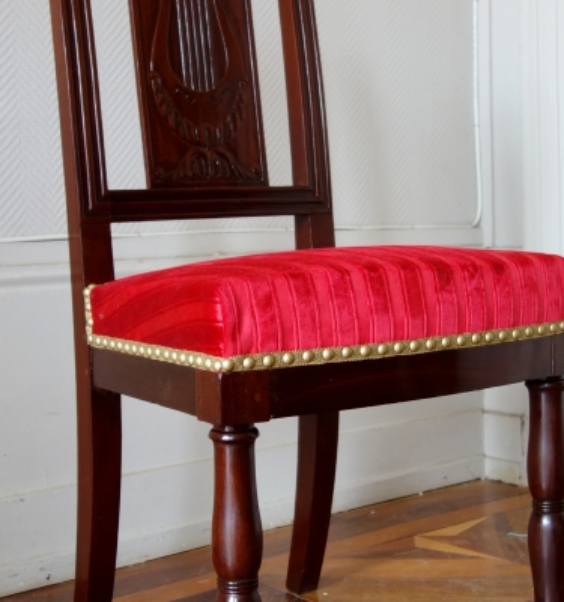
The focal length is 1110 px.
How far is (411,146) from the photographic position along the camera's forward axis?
2.21 m

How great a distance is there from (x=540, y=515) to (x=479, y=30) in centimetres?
132

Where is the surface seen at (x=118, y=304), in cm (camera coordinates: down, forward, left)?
(0, 122, 18)

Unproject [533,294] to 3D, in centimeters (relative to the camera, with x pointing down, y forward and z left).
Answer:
(-1, 122, -28)

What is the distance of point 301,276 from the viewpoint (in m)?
1.06

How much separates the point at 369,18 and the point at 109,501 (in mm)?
1155

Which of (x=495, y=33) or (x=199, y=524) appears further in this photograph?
(x=495, y=33)

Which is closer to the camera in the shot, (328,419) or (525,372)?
(525,372)

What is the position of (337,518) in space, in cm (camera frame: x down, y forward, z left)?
(40, 203, -10)

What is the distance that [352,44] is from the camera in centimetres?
210

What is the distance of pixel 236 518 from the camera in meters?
1.03

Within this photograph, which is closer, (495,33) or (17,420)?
(17,420)

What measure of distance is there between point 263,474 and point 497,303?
0.88m

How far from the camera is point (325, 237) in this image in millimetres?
1532

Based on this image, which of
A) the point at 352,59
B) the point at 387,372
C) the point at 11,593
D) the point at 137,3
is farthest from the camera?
the point at 352,59

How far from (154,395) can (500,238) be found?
4.23 feet

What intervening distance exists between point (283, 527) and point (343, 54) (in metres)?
0.88

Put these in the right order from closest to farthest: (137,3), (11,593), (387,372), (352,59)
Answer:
1. (387,372)
2. (137,3)
3. (11,593)
4. (352,59)

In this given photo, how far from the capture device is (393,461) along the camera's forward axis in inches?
85.2

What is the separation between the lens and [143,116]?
1.37 m

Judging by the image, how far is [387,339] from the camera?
111 centimetres

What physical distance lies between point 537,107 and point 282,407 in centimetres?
135

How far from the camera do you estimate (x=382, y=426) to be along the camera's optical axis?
215cm
